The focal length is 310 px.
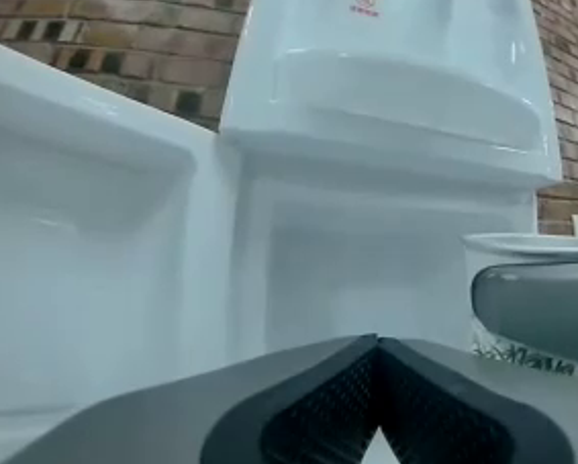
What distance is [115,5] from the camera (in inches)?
22.87

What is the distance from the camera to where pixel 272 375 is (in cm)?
8.5

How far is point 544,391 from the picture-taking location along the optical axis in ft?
0.184

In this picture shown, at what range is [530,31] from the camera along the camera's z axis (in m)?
0.233

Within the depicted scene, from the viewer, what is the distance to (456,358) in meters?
0.082

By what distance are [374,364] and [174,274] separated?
13.1 centimetres

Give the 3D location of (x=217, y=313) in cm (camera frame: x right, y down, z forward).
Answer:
(-4.5, 5.0, 19.9)

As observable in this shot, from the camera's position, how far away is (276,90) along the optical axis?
0.639 ft

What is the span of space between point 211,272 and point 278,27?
7.15 inches

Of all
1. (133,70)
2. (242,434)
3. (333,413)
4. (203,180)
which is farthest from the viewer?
(133,70)

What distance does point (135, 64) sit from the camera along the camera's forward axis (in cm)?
56.7

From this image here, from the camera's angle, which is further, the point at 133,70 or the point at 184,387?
the point at 133,70

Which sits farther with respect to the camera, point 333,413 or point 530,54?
point 530,54

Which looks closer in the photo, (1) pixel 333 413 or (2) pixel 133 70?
(1) pixel 333 413

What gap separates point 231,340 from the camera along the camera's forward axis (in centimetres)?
21.4

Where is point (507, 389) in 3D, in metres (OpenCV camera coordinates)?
(0.050, 0.042, 0.062)

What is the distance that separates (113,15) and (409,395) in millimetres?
833

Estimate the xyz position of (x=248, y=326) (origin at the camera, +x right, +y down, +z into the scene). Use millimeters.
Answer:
(-29, 64, 220)

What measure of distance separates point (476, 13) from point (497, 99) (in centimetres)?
18.1

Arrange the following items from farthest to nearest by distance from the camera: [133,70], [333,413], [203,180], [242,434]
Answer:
[133,70]
[203,180]
[333,413]
[242,434]

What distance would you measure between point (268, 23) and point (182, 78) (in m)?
0.435

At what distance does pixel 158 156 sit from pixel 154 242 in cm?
5.0

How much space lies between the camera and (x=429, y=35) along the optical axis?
0.834 ft
